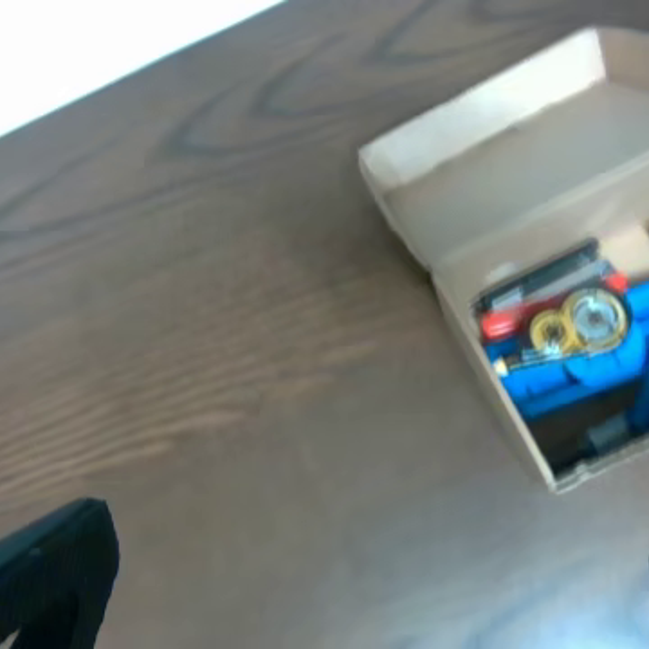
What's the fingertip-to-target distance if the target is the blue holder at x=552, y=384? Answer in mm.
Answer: 310 millimeters from the fingertips.
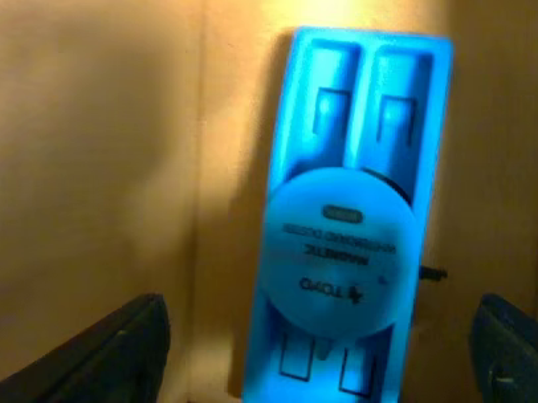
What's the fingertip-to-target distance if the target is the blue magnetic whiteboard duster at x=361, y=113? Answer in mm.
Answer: 67 millimeters from the fingertips.
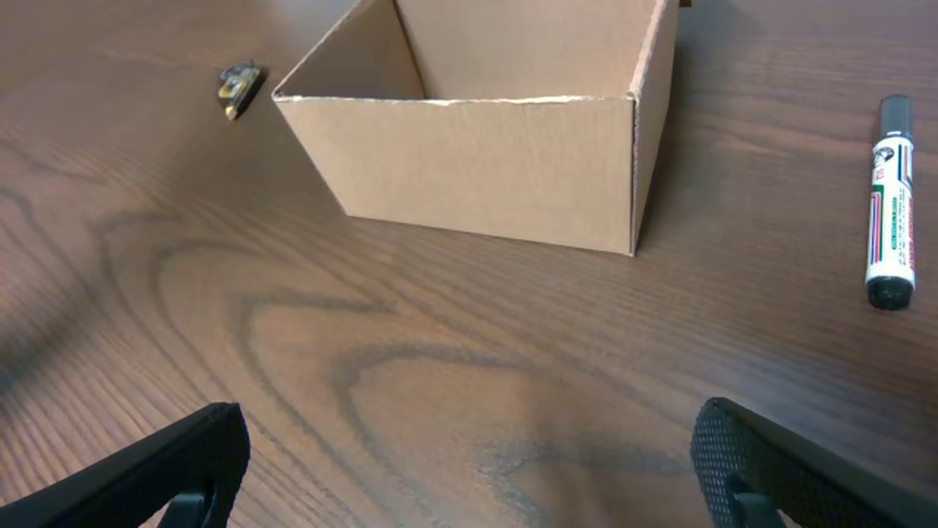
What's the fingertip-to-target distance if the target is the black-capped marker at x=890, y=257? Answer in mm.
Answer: 217 millimeters from the fingertips.
